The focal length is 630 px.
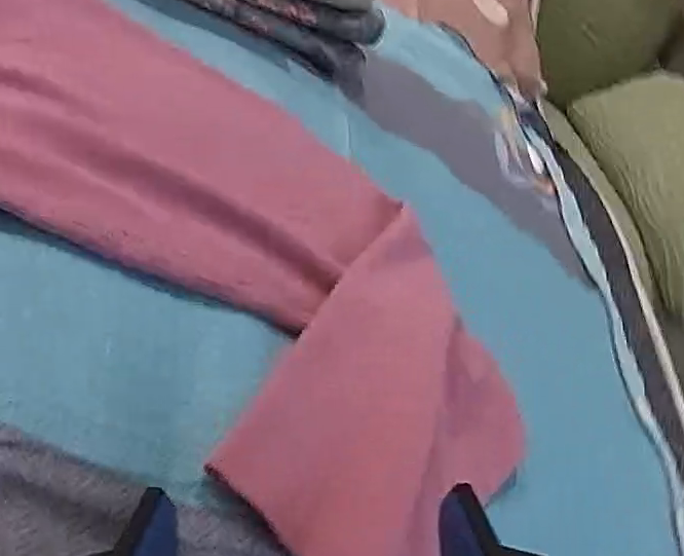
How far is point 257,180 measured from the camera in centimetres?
19.3

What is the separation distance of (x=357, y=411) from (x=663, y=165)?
87.5cm

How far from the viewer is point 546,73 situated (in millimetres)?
1078

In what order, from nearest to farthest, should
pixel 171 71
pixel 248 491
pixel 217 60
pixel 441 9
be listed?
pixel 248 491, pixel 171 71, pixel 217 60, pixel 441 9

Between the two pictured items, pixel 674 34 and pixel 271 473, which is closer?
pixel 271 473

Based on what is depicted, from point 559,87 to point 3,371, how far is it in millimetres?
1166

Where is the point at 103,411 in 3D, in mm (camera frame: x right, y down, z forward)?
(-47, 26, 116)

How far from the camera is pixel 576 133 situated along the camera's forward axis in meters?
1.048

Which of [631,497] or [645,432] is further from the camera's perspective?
[645,432]

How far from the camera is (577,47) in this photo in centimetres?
106.5

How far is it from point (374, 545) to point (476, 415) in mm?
73

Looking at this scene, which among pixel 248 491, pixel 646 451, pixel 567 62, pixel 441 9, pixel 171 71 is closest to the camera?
pixel 248 491

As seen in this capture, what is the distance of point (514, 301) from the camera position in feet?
0.957

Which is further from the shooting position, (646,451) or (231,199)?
(646,451)

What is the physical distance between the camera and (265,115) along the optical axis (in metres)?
0.225

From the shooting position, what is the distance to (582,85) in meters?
1.115

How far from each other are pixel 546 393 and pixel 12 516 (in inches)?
8.64

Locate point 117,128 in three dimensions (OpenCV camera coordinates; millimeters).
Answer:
(-63, -44, 170)

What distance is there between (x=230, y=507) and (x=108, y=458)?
0.028 m

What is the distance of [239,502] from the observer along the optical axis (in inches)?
4.86

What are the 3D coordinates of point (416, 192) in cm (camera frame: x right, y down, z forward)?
(3.5, -4.0, 29.4)

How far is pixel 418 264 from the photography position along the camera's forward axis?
0.679 feet
